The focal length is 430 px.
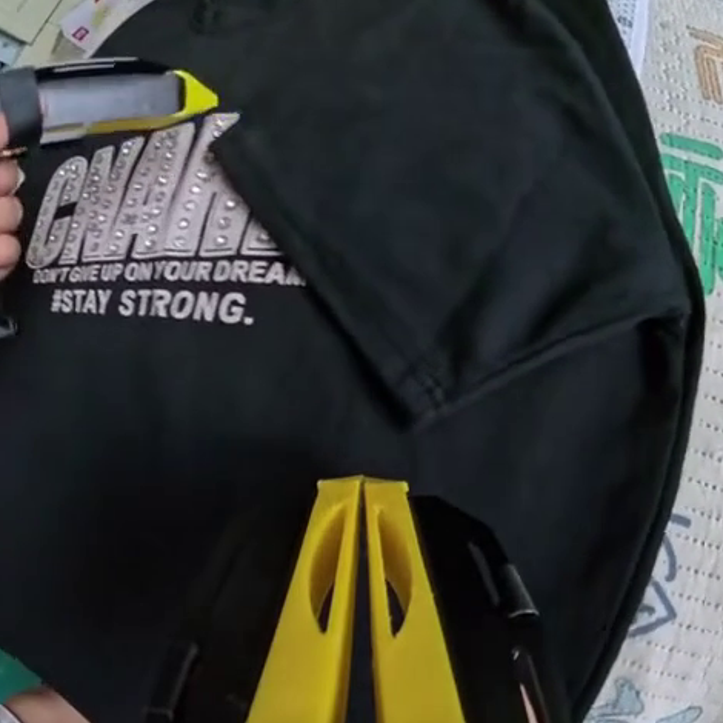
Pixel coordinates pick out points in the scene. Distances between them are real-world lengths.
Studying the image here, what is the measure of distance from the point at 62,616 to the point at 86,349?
0.243 metres

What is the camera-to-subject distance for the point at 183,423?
264 mm

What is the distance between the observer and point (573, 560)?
0.183 m

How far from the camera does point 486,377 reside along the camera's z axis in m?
0.206

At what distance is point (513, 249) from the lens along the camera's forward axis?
21.2cm

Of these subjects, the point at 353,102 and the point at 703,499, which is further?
the point at 353,102

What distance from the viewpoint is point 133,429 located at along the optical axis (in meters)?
0.279

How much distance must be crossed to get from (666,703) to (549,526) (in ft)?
0.416

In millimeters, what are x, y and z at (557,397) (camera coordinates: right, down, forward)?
(94, 13, 199)

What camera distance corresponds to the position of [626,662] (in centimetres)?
16.3

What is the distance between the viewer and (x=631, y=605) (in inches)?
6.46

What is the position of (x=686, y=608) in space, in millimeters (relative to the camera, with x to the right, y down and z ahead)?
(169, 112, 159)

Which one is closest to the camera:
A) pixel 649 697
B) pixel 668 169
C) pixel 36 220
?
pixel 649 697

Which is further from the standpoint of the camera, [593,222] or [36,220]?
[36,220]

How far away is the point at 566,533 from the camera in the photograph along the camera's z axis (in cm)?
18.7

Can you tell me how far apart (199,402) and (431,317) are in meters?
0.148

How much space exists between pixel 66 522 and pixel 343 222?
31.3 cm

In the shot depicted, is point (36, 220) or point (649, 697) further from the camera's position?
point (36, 220)

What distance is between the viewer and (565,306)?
7.84 inches

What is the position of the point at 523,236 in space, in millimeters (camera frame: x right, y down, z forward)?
(79, -66, 212)

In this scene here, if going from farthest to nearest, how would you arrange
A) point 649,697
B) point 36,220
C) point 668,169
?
point 36,220 → point 668,169 → point 649,697

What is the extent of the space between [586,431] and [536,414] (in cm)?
2.6

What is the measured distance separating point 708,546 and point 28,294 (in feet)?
1.793
